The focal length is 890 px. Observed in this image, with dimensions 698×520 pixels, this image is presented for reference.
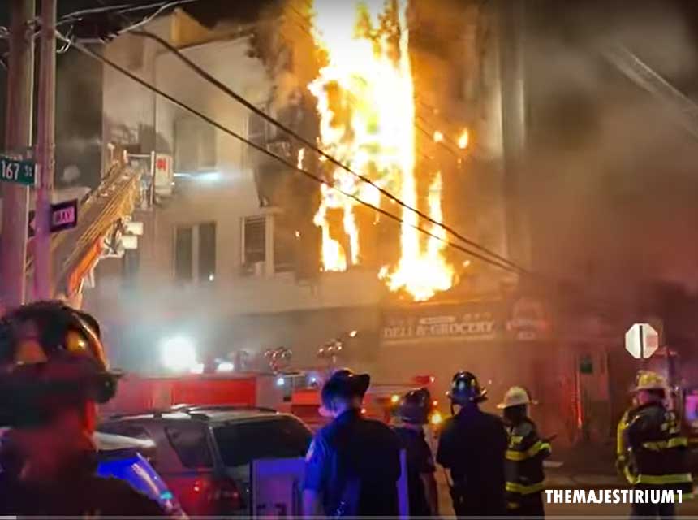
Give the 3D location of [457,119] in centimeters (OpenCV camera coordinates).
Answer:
(211, -272, 1733)

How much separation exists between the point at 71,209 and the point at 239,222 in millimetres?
11866

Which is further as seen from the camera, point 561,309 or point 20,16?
point 561,309

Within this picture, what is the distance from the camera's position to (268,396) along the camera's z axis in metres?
10.7

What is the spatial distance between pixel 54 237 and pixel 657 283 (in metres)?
13.3

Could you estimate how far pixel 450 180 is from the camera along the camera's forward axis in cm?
1728

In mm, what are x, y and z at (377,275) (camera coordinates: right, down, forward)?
(574, 316, 17766)

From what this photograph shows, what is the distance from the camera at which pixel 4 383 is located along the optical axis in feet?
6.90

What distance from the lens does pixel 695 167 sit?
54.1 feet

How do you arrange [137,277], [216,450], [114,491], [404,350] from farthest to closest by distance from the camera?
[137,277] > [404,350] > [216,450] > [114,491]

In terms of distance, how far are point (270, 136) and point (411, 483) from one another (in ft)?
47.5

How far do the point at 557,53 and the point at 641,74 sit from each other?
5.94 meters

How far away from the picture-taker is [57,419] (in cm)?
184

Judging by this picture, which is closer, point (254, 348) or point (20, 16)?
point (20, 16)

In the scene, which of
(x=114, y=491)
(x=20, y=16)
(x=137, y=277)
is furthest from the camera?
(x=137, y=277)

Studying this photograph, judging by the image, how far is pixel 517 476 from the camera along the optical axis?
5.38 m

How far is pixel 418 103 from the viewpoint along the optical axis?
1762cm

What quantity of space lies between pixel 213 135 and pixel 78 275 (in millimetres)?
10135

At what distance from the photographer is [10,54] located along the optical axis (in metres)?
7.65

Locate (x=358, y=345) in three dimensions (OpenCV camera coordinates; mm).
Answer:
(182, 1670, 17375)

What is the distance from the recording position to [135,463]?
10.7 ft

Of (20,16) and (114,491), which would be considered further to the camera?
(20,16)

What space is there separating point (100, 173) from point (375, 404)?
11.3m
